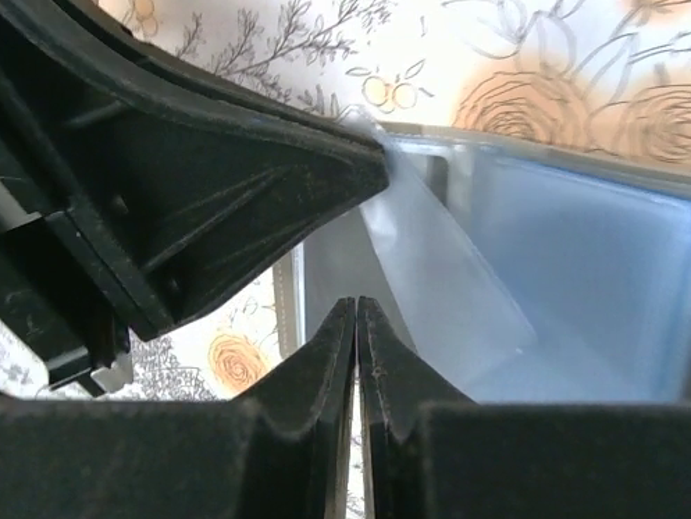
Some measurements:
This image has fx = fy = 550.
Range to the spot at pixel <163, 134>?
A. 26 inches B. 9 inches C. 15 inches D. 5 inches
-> D.
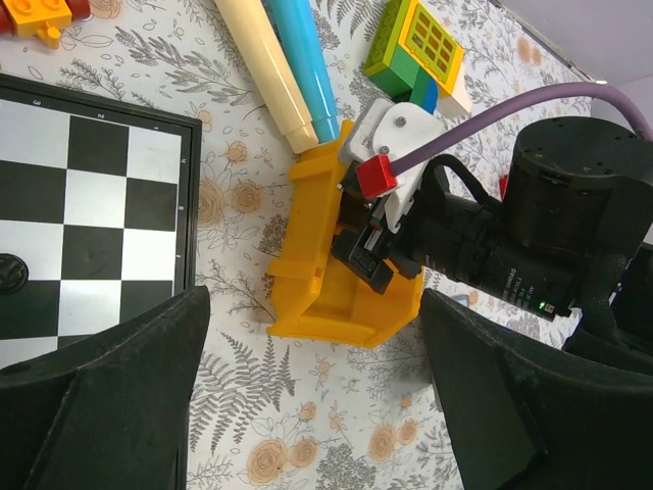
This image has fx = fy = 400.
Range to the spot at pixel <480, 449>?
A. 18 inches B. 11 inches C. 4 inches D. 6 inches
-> C.
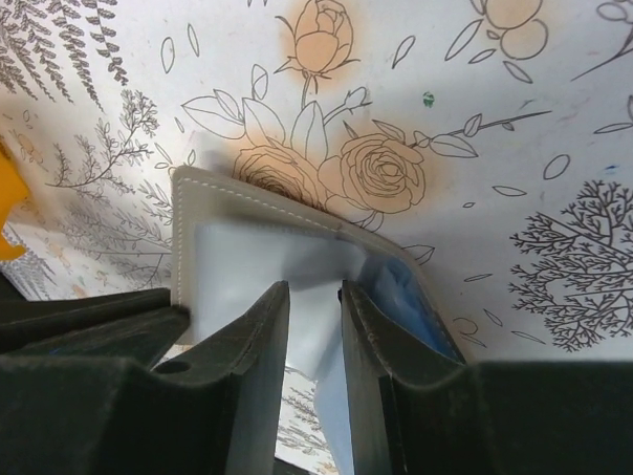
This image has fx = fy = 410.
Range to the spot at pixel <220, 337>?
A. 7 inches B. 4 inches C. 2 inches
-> B.
